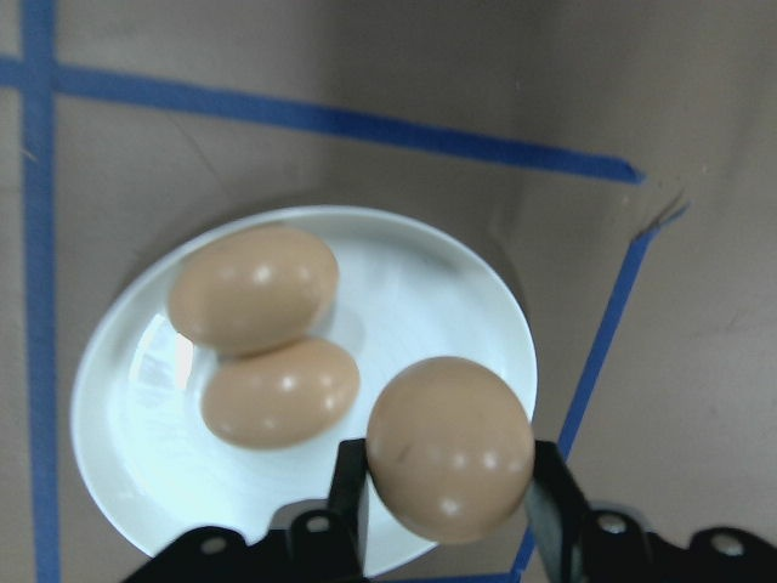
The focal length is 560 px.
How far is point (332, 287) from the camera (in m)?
0.20
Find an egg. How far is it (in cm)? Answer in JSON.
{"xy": [449, 448], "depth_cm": 11.6}
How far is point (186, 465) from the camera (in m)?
0.24
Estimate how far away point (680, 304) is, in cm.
27.1
